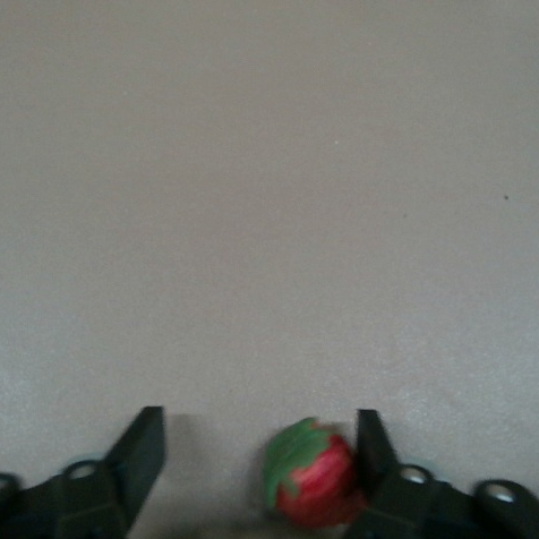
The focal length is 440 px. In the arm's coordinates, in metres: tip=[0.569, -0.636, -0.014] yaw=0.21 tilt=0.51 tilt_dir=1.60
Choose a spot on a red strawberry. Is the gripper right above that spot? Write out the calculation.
Red strawberry: at (310, 478)
Where the gripper would land: (260, 442)
Error right in the picture ≈ 0.015 m
Error up in the picture ≈ -0.012 m
Picture right, in the arm's axes = (cos(yaw), sin(yaw)) = (cos(0.21), sin(0.21)) = (0.978, 0.208)
Picture up, in the arm's axes = (-sin(yaw), cos(yaw)) = (-0.208, 0.978)
Move = error right × picture right + error up × picture up = 0.015 × (0.978, 0.208) + (-0.012) × (-0.208, 0.978) = (0.017, -0.009) m
Goal = tip + move = (0.569, -0.636) + (0.017, -0.009) = (0.586, -0.645) m
Distance to move = √(0.017² + (-0.009)²) = 0.019 m
Lined up (within 0.02 m)? 0.019 < 0.02, so yes
